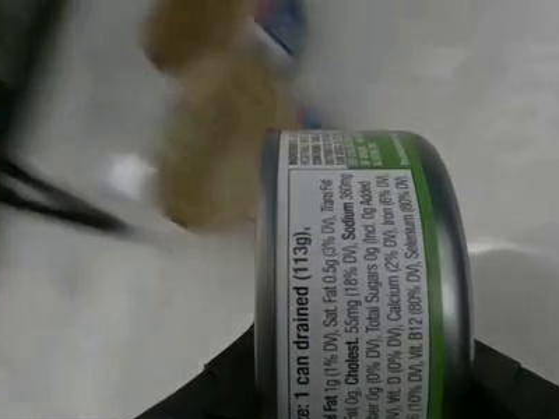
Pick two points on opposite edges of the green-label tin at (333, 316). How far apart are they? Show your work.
Physical size ≈ 3.4 cm
Endpoints: (256, 316), (468, 316)
Size in pixels = 468 - 256 = 212 px
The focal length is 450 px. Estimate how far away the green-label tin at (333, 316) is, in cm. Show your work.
Depth = focal length * physical size / size in pixels = 450 * 3.4 / 212 = 7.2 cm
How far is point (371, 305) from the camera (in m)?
0.070
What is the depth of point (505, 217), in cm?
17.8
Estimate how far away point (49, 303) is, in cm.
33.7
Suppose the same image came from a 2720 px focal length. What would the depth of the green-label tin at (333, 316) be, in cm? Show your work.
Depth = focal length * physical size / size in pixels = 2720 * 3.4 / 212 = 43.6 cm
